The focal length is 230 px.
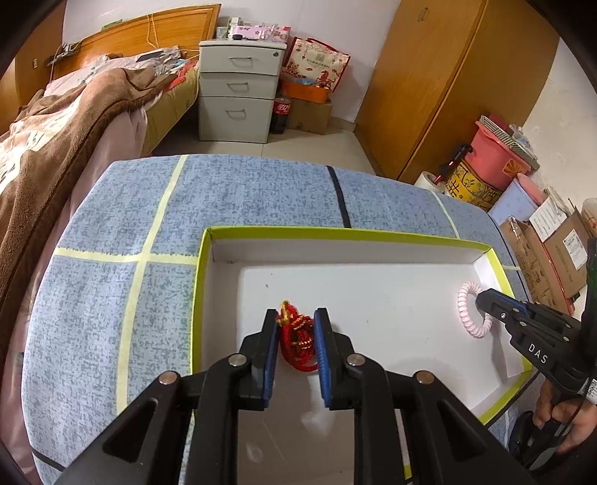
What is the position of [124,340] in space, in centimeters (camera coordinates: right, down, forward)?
(-10.2, 5.0, 10.2)

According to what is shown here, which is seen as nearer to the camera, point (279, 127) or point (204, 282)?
point (204, 282)

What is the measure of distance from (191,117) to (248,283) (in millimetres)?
1319

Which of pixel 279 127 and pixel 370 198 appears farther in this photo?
pixel 279 127

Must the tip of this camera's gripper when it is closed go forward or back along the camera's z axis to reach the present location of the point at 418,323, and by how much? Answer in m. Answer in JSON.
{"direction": "forward", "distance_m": 0.020}

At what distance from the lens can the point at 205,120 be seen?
972 mm

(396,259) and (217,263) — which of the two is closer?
(217,263)

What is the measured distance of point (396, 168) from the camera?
3.181ft

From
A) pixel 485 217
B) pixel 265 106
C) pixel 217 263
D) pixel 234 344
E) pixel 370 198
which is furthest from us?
pixel 265 106

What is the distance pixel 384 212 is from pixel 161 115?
0.839 meters

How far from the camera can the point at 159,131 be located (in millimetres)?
632

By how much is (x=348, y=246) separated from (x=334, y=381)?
10.1cm

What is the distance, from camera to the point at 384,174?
43.32 inches

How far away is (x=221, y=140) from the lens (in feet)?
3.604

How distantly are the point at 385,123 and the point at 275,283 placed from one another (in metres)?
1.257

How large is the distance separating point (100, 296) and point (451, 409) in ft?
0.619

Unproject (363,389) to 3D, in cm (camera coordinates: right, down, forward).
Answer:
(2.0, 4.0, 5.8)

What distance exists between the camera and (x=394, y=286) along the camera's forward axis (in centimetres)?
16.5

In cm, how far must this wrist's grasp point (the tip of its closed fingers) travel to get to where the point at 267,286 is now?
2.7

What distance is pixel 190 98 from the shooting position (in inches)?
30.86

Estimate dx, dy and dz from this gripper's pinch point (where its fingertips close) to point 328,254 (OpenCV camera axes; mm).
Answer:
(23, -37, 25)

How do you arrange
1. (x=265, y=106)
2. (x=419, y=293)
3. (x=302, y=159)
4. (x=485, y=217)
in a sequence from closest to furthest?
1. (x=419, y=293)
2. (x=485, y=217)
3. (x=265, y=106)
4. (x=302, y=159)

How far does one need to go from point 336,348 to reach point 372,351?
0.067m

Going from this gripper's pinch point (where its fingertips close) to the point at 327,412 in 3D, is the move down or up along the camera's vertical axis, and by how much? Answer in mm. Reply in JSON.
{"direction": "down", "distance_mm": 52}

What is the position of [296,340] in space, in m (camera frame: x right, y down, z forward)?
(0.001, 0.043, 0.114)

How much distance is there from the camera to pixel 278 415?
10.2 cm

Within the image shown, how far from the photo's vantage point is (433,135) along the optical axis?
73.5 centimetres
